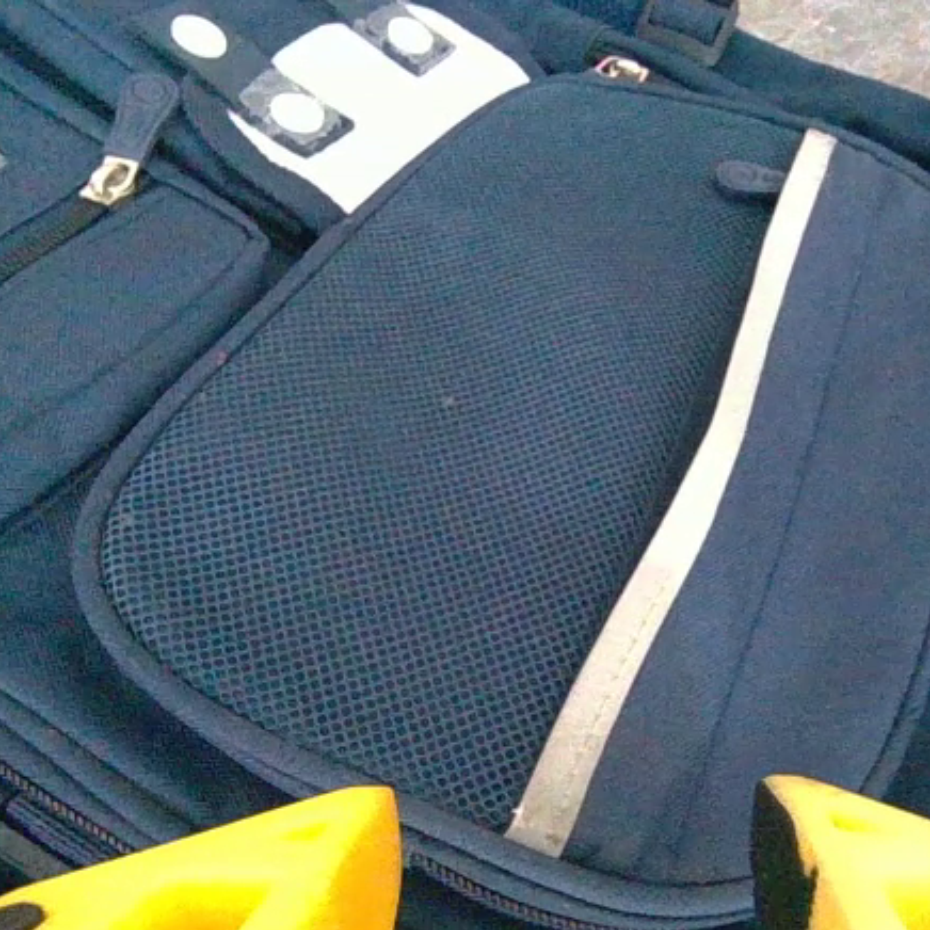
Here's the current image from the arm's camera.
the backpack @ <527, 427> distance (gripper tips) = 104 millimetres
